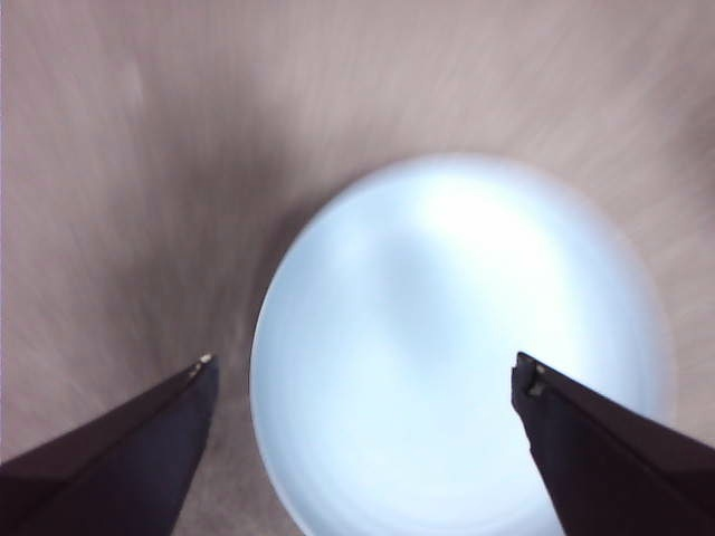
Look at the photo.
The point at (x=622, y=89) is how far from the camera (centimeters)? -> 32.7 centimeters.
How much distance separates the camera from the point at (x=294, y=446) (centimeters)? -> 24.1 centimeters.
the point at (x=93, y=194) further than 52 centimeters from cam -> No.
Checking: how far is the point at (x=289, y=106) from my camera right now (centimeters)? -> 29.5 centimeters.
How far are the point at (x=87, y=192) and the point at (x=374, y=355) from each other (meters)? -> 0.173 meters.
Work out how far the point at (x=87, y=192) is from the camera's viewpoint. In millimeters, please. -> 268 millimeters.
